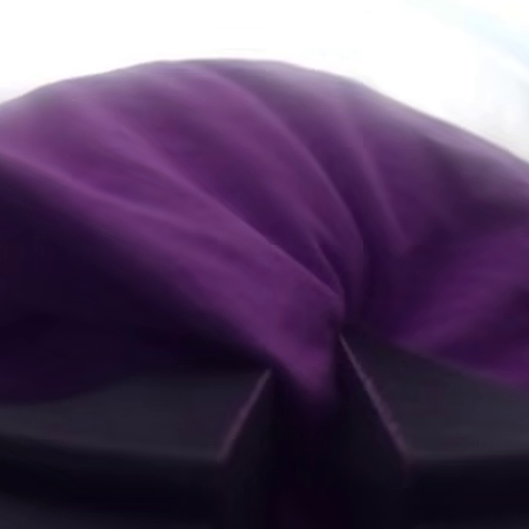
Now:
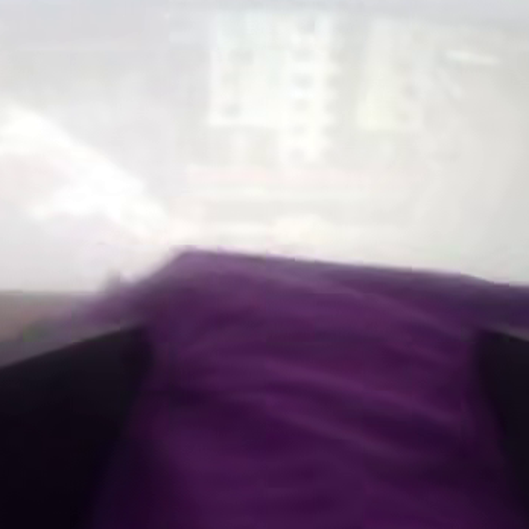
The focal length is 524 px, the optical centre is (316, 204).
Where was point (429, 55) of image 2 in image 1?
[468, 63]
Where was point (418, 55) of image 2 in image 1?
[459, 59]
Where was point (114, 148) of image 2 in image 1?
[171, 31]
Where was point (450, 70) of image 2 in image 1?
[480, 82]
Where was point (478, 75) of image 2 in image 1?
[501, 96]
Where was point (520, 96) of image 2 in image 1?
out of view
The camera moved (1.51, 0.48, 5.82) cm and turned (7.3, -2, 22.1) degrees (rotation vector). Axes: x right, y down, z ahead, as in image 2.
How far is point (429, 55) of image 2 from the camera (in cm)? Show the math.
Match in image 1: (468, 63)
Lens distortion: too large to triangulate
Depth ≈ 45.6 cm
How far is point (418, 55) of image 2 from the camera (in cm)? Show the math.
Match in image 1: (459, 59)
Lens distortion: too large to triangulate
Depth ≈ 45.5 cm
